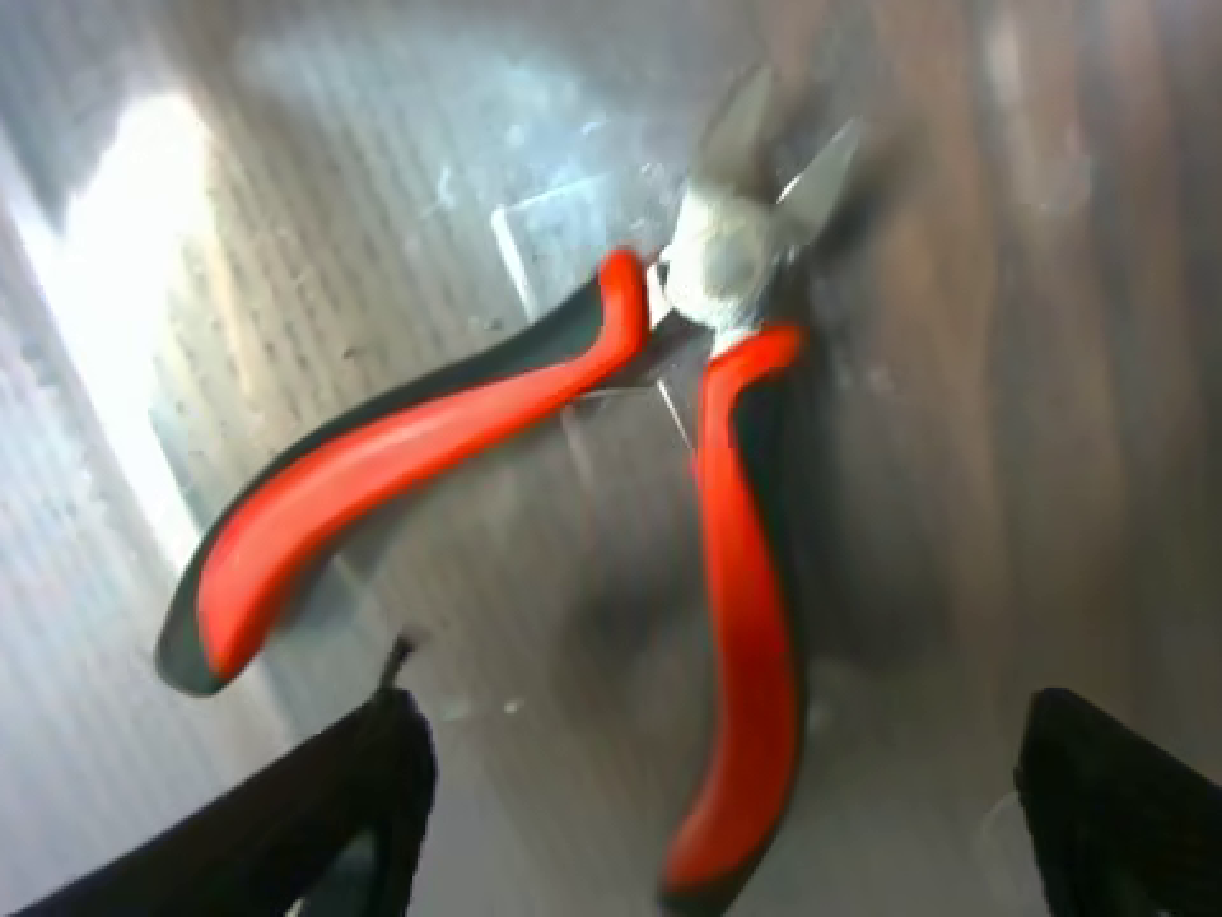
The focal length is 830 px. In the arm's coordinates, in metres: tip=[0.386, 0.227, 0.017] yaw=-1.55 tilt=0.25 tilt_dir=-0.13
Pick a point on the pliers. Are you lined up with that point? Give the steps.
Pliers: pixel (729, 510)
Where the gripper would land: (715, 684)
Gap right in the image ≈ 0.001 m
Gap up in the image ≈ 0.024 m
Image right, in the arm's axes = (cos(yaw), sin(yaw)) = (cos(-1.55), sin(-1.55)) = (0.021, -1.000)
Image up, in the arm's axes = (-sin(yaw), cos(yaw)) = (1.000, 0.021)
Move = gap right · image right + gap up · image up = 0.001 · (0.021, -1.000) + 0.024 · (1.000, 0.021) = (0.024, 0.000) m
New position = tip + move = (0.386, 0.227) + (0.024, 0.000) = (0.410, 0.227) m
Distance to move = √(0.024² + 0.000²) = 0.024 m
Lined up (within 0.02 m)? 0.024 ≥ 0.02, so no
